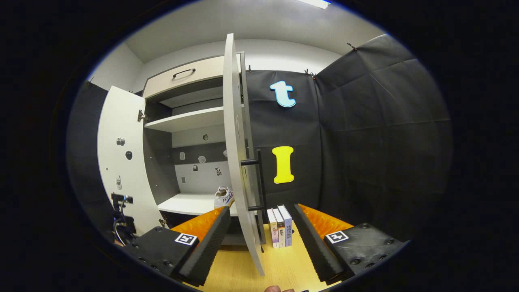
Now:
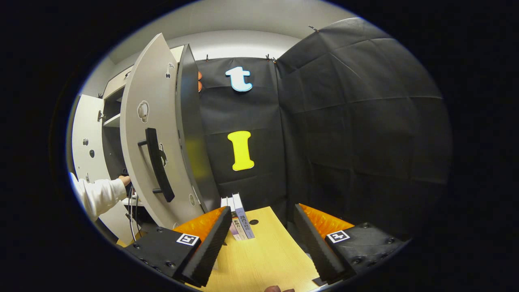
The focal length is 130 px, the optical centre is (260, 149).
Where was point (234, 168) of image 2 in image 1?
[275, 181]
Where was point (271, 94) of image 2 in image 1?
[312, 111]
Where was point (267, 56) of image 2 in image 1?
[306, 71]
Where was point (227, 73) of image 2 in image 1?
[271, 87]
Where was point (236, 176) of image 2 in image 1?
[276, 188]
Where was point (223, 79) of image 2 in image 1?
[268, 92]
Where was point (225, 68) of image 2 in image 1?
[269, 82]
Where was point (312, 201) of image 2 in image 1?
[343, 215]
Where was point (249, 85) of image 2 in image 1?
[293, 101]
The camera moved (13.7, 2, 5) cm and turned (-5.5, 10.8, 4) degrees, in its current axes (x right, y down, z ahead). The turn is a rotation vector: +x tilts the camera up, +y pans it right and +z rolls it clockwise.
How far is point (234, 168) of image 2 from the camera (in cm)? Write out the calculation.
Same point in image 1: (275, 181)
Lens distortion: too large to triangulate
Depth ~ 97.4 cm
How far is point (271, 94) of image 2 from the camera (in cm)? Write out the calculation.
Same point in image 1: (312, 111)
Lens distortion: too large to triangulate
Depth ~ 102.5 cm
